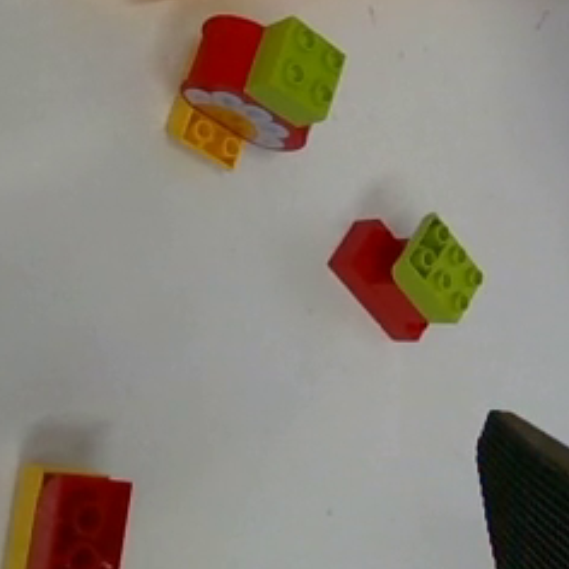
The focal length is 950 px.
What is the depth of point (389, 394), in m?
0.52
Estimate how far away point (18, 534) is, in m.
0.39
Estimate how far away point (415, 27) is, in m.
0.53
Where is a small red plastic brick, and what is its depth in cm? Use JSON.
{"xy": [83, 509], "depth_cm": 37.5}
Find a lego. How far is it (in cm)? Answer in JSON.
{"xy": [189, 124], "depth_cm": 42.6}
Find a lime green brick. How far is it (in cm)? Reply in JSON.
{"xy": [435, 273], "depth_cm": 46.0}
